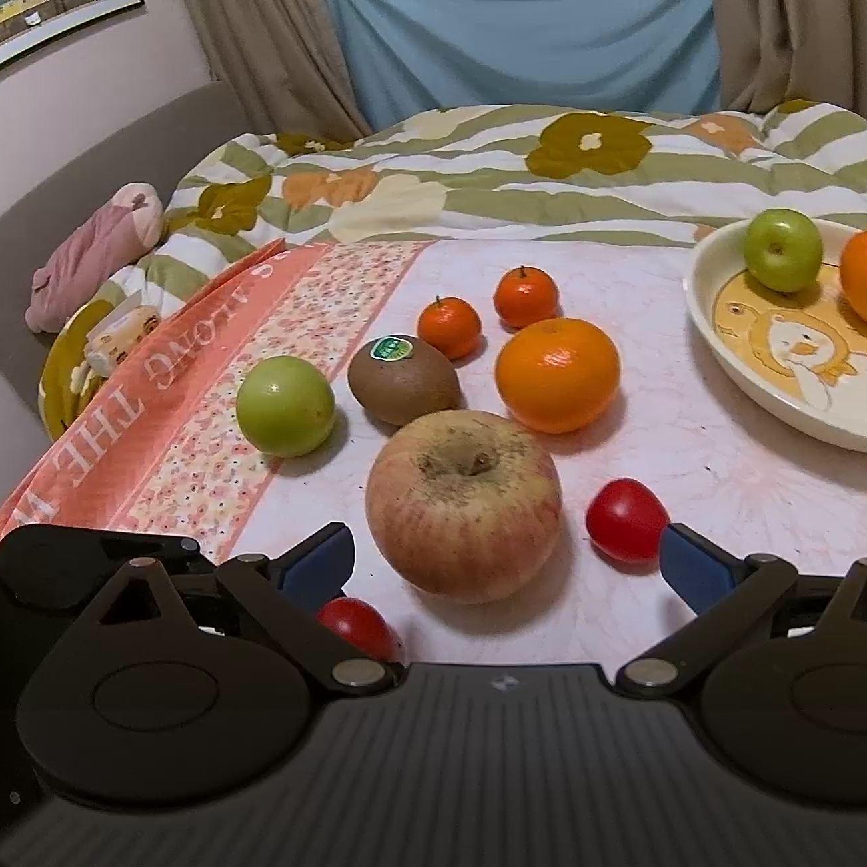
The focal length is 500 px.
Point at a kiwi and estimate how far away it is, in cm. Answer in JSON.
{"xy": [401, 389], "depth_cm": 24.0}
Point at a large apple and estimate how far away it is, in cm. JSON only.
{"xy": [463, 492], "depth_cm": 15.5}
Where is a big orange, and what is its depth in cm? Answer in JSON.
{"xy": [560, 368], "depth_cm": 21.8}
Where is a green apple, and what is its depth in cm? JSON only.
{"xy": [782, 245], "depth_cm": 25.0}
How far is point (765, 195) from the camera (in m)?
0.68
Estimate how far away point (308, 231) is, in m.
0.91
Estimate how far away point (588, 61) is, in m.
1.19
